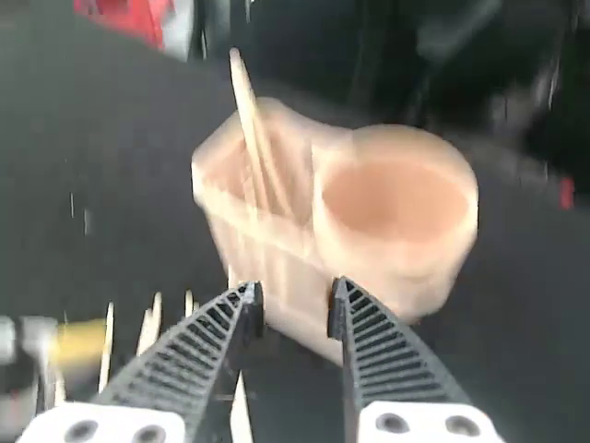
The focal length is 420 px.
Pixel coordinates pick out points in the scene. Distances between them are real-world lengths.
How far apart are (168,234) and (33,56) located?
11.22 inches

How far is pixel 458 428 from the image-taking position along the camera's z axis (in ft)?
0.247

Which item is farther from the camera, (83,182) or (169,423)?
(83,182)

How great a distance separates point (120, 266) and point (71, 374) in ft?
0.291

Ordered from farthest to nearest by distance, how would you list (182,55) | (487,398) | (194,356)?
(182,55) > (487,398) > (194,356)

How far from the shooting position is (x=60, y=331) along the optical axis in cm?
33.4

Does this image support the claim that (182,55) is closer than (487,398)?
No

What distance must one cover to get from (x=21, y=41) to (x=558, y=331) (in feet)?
2.007

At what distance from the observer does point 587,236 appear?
0.352m

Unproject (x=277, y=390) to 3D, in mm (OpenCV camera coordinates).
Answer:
(-8, 129, 309)

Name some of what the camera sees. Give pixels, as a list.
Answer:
- basket (267, 231)

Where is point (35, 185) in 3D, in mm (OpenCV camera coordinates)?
(-238, -29, 395)

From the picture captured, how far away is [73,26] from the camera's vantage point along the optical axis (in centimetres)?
49.1

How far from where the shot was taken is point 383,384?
8.6 cm

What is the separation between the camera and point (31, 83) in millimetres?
453

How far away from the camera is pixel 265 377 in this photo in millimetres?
314

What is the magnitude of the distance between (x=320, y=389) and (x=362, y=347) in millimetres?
232

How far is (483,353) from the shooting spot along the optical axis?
31.4 centimetres
